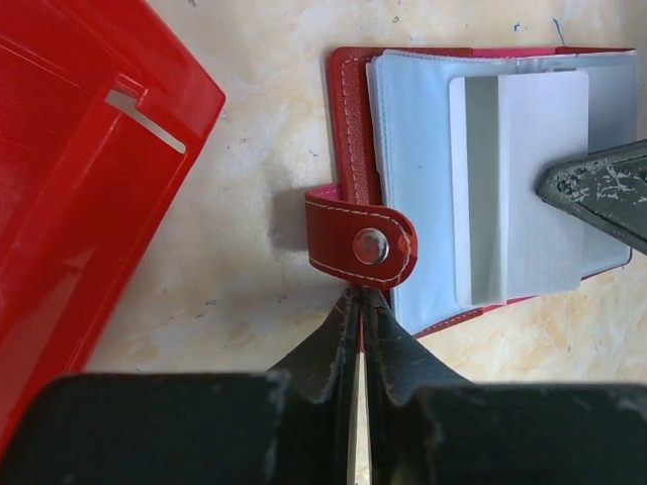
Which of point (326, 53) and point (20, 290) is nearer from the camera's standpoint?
point (20, 290)

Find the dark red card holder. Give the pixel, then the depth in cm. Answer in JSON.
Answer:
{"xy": [355, 131], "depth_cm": 14.1}

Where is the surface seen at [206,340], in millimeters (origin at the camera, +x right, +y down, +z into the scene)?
(-35, 30, 136)

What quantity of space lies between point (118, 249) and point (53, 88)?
5.0 centimetres

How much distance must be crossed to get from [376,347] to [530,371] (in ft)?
0.474

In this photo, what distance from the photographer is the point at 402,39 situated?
147 millimetres

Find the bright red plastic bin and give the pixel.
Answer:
(26, 203)

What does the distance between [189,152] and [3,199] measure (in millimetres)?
52

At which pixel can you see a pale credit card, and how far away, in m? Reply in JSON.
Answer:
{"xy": [532, 182], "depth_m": 0.164}

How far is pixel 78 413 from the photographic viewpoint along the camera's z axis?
33 millimetres

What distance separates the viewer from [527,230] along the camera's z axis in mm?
166

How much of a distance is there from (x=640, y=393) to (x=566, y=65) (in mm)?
178

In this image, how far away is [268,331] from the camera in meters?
0.144

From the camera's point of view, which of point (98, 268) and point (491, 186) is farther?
point (491, 186)

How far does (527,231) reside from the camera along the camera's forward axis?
0.167 m

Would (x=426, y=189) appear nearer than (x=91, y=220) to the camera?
No

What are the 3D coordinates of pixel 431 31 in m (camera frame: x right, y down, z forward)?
(0.038, -0.074, 0.151)

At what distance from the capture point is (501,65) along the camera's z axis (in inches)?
6.05

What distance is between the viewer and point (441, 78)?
145mm

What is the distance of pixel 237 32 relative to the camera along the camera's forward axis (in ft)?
0.412
